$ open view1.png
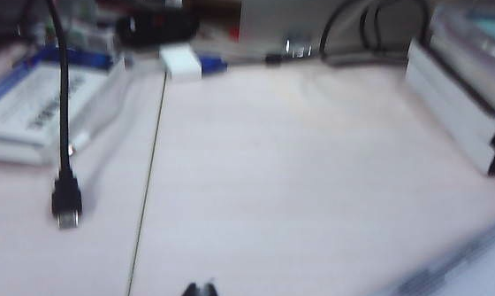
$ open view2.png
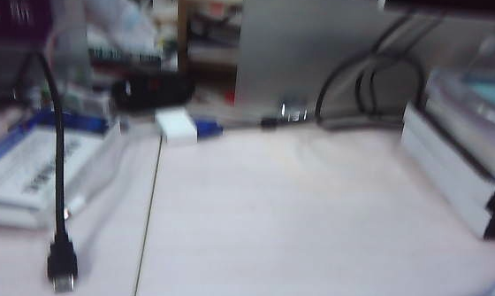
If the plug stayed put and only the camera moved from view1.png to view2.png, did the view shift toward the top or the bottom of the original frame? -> the top
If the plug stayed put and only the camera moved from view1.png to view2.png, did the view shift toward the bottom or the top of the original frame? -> the top
